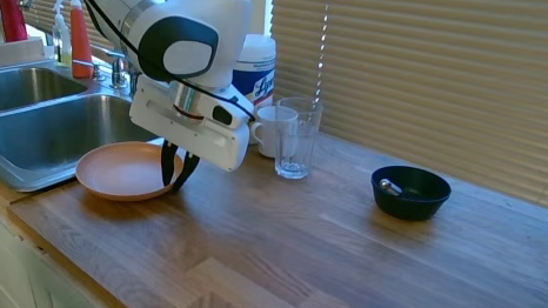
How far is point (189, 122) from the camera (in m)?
0.712
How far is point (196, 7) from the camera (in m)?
0.563
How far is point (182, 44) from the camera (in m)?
0.555
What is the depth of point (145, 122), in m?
0.746
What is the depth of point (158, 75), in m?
0.576
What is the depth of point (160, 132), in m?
0.742
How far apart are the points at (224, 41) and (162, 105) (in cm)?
15.6
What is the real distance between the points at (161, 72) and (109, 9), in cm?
11.0
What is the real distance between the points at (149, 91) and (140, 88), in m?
0.018
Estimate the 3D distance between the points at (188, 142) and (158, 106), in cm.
7.4
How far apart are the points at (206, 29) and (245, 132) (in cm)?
16.9
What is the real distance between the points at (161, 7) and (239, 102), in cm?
18.4
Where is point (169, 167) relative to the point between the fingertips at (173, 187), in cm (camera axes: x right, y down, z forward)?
-0.3, -3.2, -3.3
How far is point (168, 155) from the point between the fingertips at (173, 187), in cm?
6.7
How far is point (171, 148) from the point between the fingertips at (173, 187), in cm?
8.0
